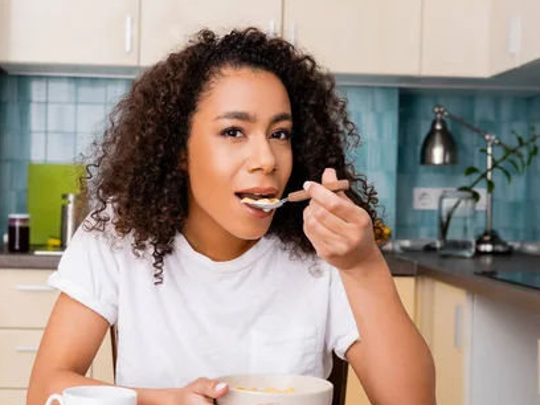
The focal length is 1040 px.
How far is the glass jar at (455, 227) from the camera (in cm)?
364.5
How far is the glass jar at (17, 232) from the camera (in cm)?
339.8
